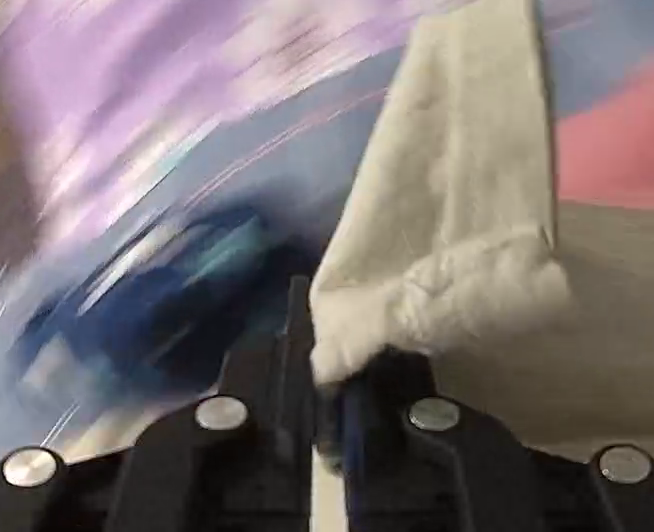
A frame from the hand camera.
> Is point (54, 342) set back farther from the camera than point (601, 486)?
Yep.
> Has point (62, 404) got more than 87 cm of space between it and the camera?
Nope.
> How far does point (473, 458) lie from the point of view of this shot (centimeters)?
7.6 cm.
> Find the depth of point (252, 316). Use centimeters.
47.4 cm.
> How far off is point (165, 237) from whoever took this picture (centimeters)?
50.3 cm.
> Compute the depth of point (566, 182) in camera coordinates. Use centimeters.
30.6 cm.
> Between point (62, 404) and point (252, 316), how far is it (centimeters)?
28.8 cm.
